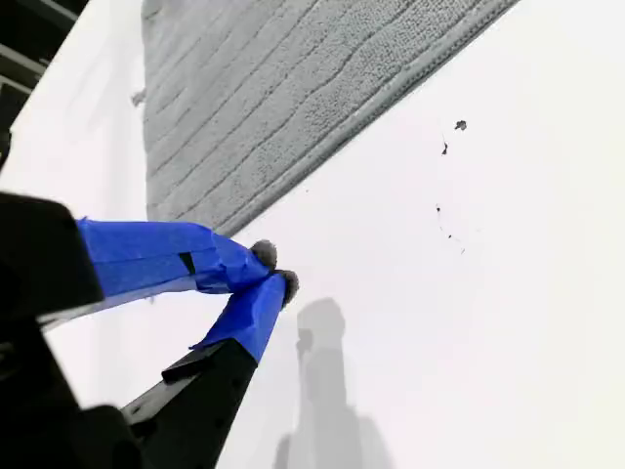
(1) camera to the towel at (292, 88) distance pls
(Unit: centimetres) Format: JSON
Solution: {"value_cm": 21.7}
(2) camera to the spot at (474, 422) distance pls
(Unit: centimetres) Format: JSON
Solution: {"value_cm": 11.6}
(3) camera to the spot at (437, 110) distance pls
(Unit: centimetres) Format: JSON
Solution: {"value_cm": 15.3}
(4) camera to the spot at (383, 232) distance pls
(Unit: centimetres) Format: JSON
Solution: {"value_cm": 15.4}
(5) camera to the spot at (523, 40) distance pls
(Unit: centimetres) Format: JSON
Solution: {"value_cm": 13.7}
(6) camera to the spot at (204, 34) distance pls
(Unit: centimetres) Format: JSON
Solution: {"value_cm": 31.2}
